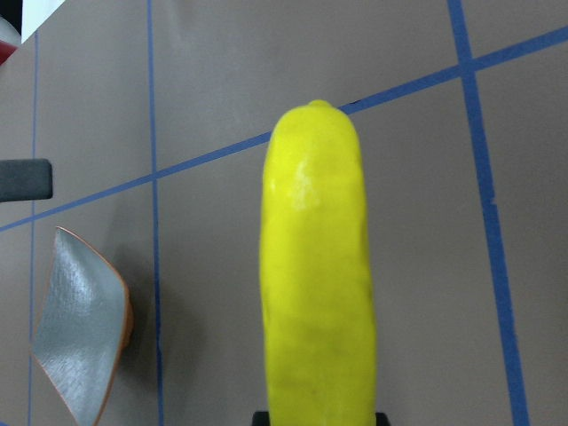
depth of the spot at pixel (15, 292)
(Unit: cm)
Estimated at 82.7 centimeters.
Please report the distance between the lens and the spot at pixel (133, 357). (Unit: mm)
Its depth is about 551 millimeters.
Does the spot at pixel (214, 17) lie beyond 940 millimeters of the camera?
no
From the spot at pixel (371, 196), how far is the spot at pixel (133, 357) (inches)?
I get 15.8 inches.
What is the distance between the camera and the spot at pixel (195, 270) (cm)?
Its depth is about 48.6 centimeters.
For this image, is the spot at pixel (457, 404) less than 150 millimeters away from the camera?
no
